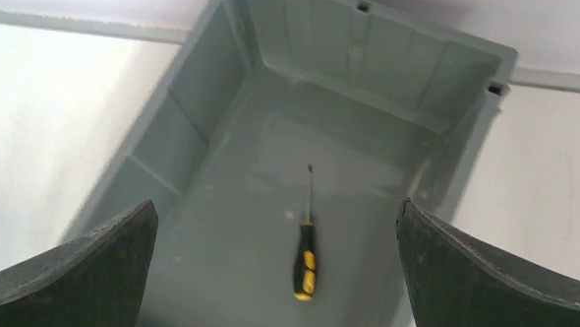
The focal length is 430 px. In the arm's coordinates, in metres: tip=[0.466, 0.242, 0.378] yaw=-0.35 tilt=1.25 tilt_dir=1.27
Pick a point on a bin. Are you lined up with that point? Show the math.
Bin: at (184, 134)
Where the gripper would land if it went straight down: (313, 285)
Offset right in the image ≈ -0.132 m
Offset up in the image ≈ 0.152 m
Image right, in the arm's axes = (cos(yaw), sin(yaw)) = (cos(-0.35), sin(-0.35)) = (0.939, -0.343)
Image up, in the arm's axes = (-sin(yaw), cos(yaw)) = (0.343, 0.939)
Move = offset right × image right + offset up × image up = -0.132 × (0.939, -0.343) + 0.152 × (0.343, 0.939) = (-0.072, 0.188) m
Target = tip + move = (0.466, 0.242) + (-0.072, 0.188) = (0.394, 0.430) m
Length of the move = √((-0.072)² + 0.188²) = 0.201 m
Lined up (within 0.02 m)? 0.201 ≥ 0.02, so no
